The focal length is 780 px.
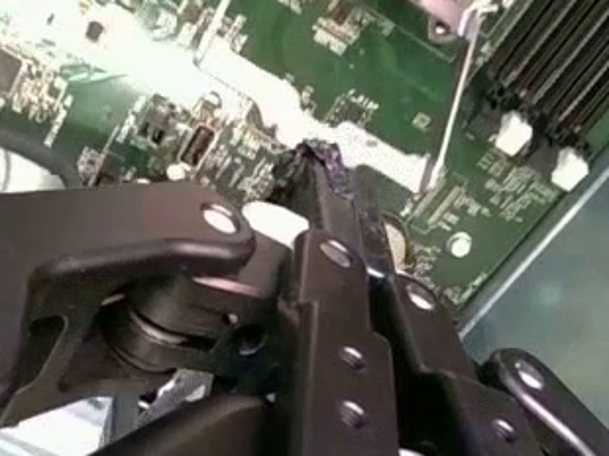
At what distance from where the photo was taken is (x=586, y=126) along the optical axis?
23.0 centimetres

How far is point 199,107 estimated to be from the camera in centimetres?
22.6

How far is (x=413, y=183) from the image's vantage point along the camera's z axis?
24.1cm

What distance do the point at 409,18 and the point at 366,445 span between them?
6.23 inches

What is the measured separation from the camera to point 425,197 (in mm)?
243

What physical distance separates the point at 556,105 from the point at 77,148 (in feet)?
0.459

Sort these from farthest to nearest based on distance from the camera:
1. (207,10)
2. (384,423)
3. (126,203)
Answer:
1. (207,10)
2. (126,203)
3. (384,423)

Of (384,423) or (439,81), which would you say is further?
(439,81)

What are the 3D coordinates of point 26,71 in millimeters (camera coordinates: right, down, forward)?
(-79, -44, 219)

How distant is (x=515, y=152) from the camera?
0.217 m

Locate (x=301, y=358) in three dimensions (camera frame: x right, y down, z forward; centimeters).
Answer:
(0.0, 1.6, 9.3)

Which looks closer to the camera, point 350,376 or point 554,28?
point 350,376

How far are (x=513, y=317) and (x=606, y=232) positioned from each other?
0.125 feet

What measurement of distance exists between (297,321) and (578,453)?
0.152ft

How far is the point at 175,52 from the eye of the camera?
0.717 feet

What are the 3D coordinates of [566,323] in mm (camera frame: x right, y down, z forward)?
(73, 27, 218)

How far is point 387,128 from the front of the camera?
23.2 centimetres

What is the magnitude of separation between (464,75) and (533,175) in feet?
0.133

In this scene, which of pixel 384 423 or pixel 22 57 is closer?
pixel 384 423

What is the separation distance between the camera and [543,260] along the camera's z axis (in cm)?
24.2

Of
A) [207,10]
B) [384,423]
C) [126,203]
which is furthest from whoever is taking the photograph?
[207,10]

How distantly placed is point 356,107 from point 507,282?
76 millimetres

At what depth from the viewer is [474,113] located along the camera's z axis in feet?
0.702
